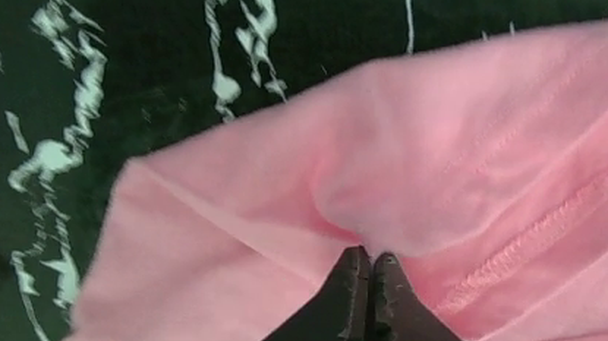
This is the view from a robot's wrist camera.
Is the pink cloth at 547,173 sitting left or right of the fingertips?
Answer: From what I can see, right.
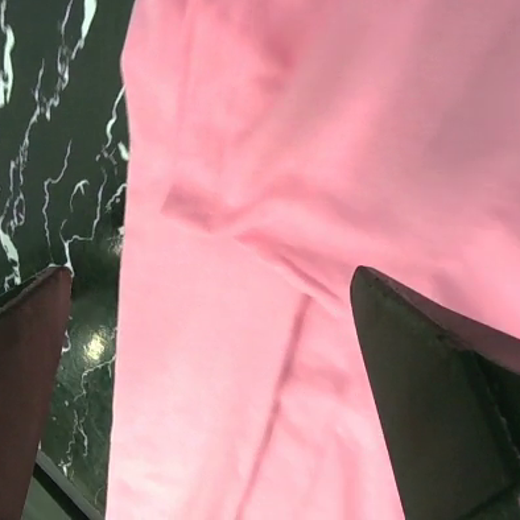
Is the pink cloth at 378,77 sitting left or right of the fingertips?
Answer: From what I can see, right.
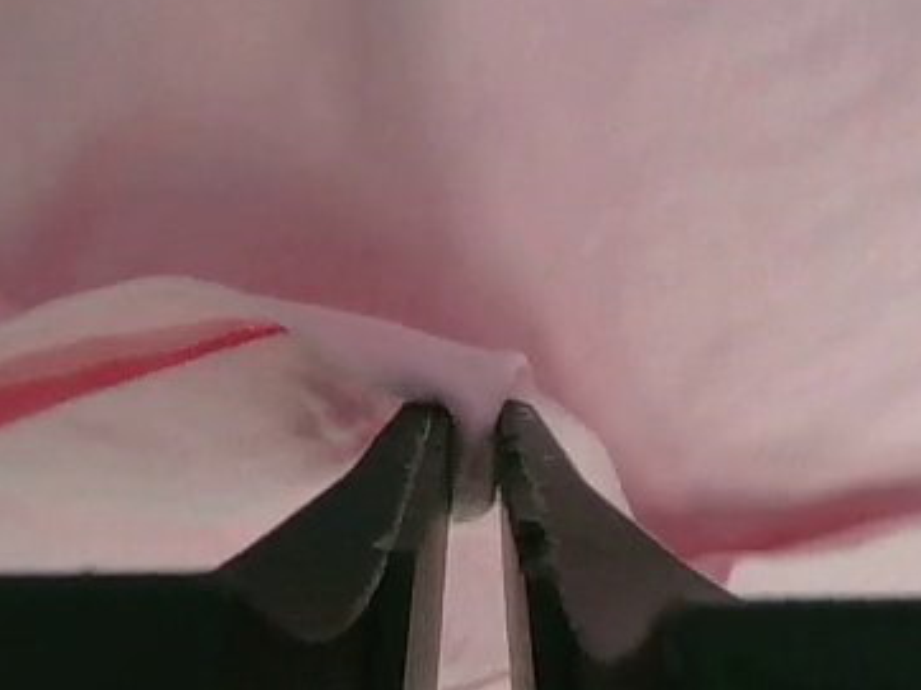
Is the pink cloth at 779,57 sitting left or right of the fingertips?
Answer: From what I can see, right.
